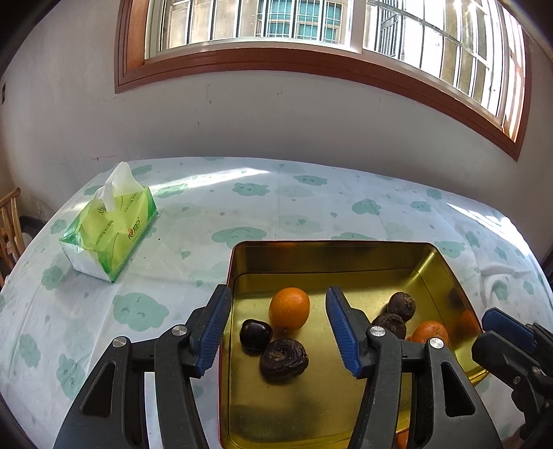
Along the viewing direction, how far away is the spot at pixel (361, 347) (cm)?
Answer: 7 centimeters
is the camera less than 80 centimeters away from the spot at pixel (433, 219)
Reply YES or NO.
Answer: YES
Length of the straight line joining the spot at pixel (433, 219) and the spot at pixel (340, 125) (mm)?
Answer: 336 millimeters
